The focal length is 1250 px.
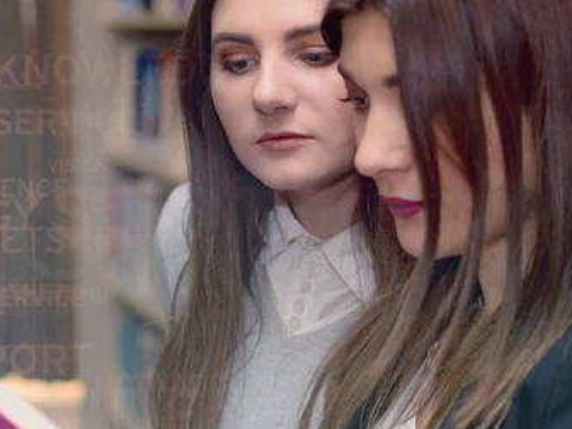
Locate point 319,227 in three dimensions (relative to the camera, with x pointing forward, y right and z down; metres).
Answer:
(1.29, 0.03, 0.01)

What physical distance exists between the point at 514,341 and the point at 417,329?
0.18m

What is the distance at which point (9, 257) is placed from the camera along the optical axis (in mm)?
1861

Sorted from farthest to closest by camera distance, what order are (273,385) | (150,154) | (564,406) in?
1. (150,154)
2. (273,385)
3. (564,406)

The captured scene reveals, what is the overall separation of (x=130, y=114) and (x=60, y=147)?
0.31m

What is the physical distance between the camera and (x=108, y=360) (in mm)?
2230

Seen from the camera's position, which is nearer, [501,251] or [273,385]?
[501,251]

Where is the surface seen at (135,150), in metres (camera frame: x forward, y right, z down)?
(2.27, -0.27, -0.12)

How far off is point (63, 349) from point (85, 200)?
0.24 metres

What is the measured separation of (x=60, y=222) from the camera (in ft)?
6.38

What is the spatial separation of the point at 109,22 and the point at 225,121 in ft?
3.10

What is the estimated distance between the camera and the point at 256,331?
1290 millimetres

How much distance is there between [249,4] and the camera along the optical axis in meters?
1.22

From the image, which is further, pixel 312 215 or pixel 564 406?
pixel 312 215

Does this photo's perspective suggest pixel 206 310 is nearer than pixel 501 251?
No

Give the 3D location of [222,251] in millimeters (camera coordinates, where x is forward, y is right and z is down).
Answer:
(1320, -67, 39)

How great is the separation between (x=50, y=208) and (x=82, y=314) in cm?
30

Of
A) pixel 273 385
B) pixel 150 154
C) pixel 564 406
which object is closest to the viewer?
pixel 564 406

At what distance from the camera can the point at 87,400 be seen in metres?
2.02

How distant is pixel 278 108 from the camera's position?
1.21 metres

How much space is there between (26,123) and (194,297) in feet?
2.02

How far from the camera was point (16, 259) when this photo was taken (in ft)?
6.18

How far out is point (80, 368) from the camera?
2121 millimetres
